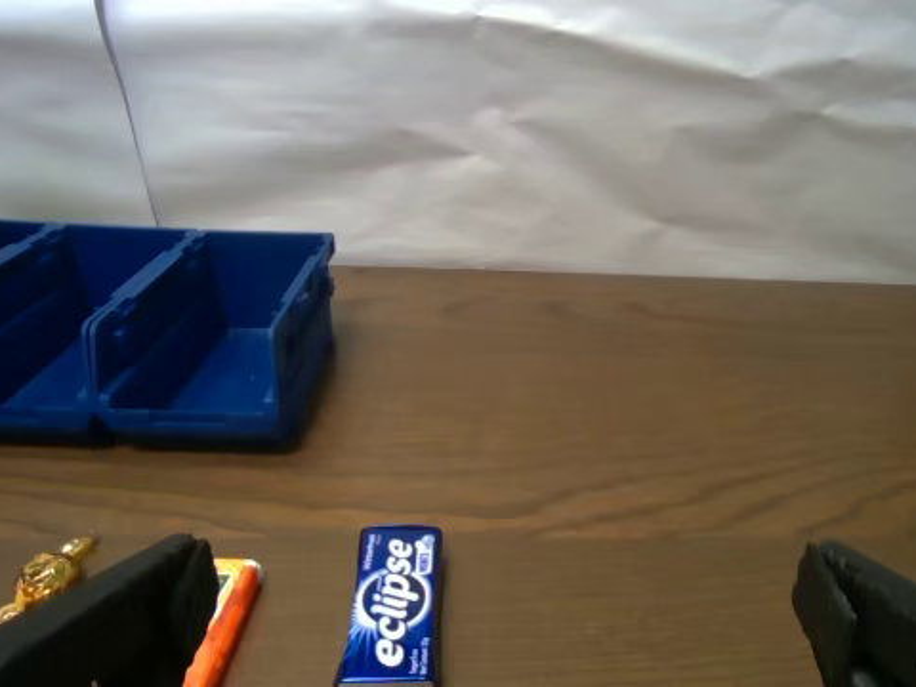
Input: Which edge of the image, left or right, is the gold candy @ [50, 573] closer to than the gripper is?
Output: Left.
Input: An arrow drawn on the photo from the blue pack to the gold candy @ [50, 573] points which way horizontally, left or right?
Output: Left.
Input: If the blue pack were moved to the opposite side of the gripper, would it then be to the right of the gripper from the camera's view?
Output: Yes.
